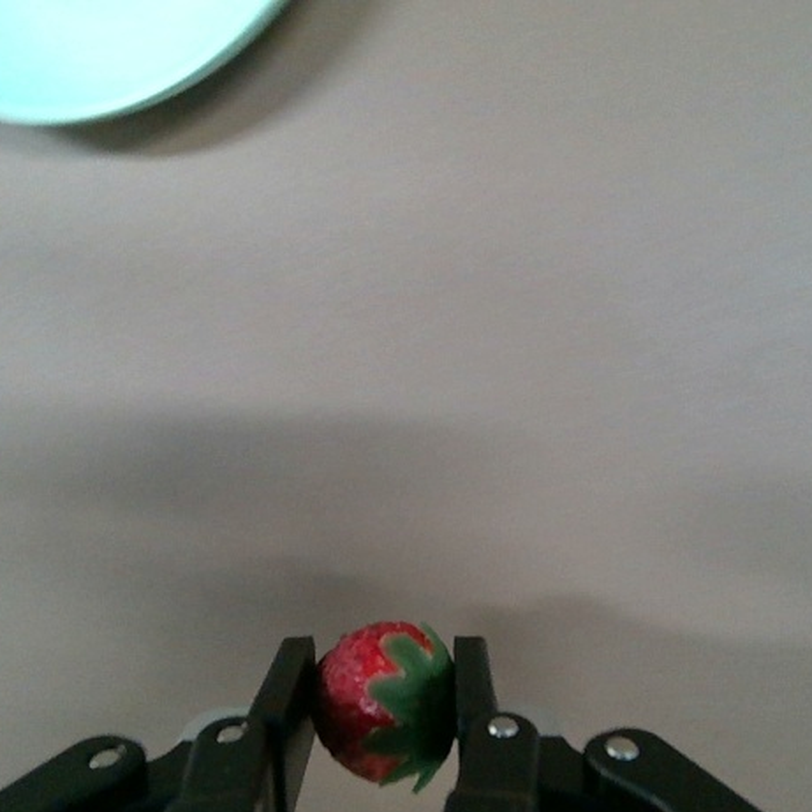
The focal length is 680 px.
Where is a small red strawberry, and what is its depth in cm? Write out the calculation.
Position in the image: (381, 703)
Edges: (386, 622), (386, 784)
Apparent span = 784 - 622 = 162 px
Actual span: about 3.2 cm
Depth = focal length * actual span / apparent span = 680 * 3.2 / 162 = 13.4 cm
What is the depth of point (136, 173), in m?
0.237
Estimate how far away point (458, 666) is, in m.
0.143
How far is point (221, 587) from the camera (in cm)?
23.8
